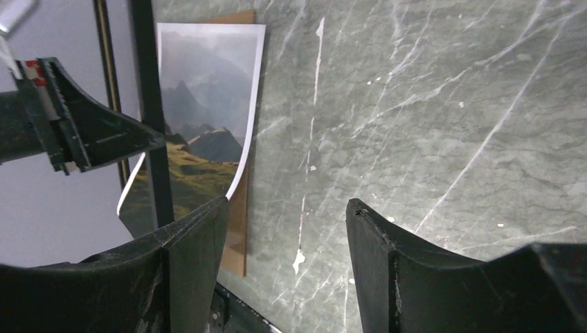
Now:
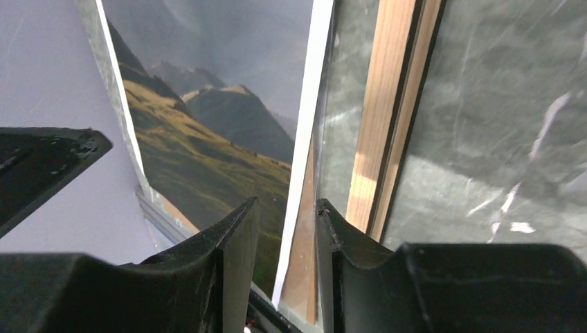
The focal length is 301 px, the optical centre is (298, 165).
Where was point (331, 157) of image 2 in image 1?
[258, 154]
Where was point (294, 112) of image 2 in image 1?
[244, 133]
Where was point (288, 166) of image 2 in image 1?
[237, 163]
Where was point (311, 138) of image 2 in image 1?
[250, 144]
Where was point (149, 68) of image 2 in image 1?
[174, 129]
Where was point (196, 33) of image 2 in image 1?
[205, 106]
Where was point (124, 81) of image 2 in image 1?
hidden
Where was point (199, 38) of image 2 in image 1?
[206, 108]
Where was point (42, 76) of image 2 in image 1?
hidden
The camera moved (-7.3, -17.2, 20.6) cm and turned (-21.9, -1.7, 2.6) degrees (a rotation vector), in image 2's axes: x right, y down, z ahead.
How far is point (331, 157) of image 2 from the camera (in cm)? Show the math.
Same point in image 1: (258, 154)
Lens distortion: small
With the camera's turn undone = (258, 154) rotated by (21.9, 1.7, -2.6) degrees = (261, 33)
Parallax in y = 33 − 157 = -124 px
Pixels from centre = 33 − 165 = -132 px
Depth = (focal length × move down − pixels from centre × move ahead) ÷ parallax = (301 × (-17.2) − (-132) × 20.6) ÷ (-124) = (-5177.2 − (-2719.2)) ÷ (-124) = -2458 ÷ (-124) = 19.8 cm
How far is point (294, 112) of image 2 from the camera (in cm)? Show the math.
Same point in image 1: (244, 133)
Lens distortion: small
With the camera's turn undone = (244, 133) rotated by (21.9, 1.7, -2.6) degrees = (243, 9)
Parallax in y = 9 − 112 = -103 px
Pixels from centre = 9 − 165 = -156 px
Depth = (focal length × move down − pixels from centre × move ahead) ÷ parallax = (301 × (-17.2) − (-156) × 20.6) ÷ (-103) = (-5177.2 − (-3213.6)) ÷ (-103) = -1963.6 ÷ (-103) = 19.1 cm
